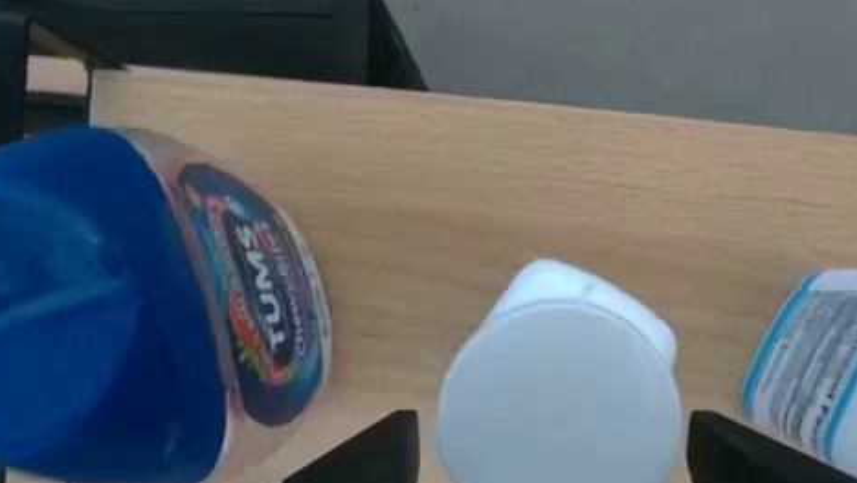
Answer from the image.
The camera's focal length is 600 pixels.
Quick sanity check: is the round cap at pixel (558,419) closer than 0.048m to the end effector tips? yes
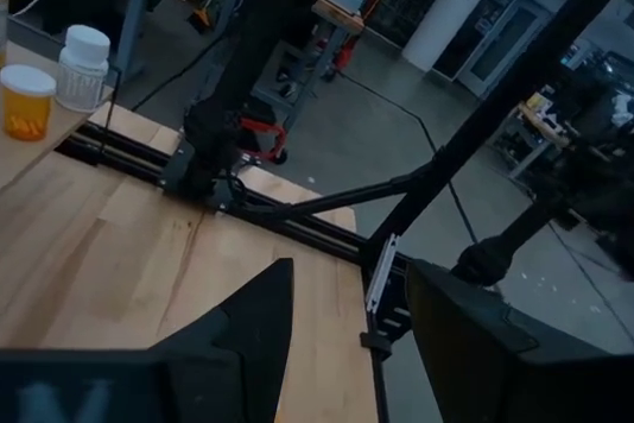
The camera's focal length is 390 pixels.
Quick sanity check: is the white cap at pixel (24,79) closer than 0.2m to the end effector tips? no
